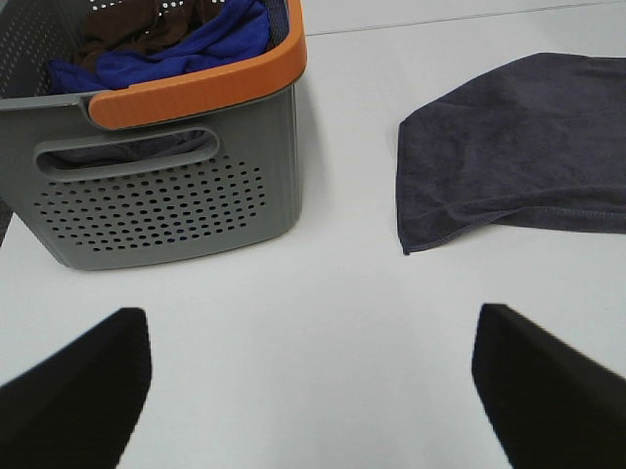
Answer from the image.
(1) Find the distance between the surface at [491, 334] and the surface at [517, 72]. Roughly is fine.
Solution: approximately 577 millimeters
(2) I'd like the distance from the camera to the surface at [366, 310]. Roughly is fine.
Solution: approximately 405 millimeters
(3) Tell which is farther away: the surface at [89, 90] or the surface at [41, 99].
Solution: the surface at [89, 90]
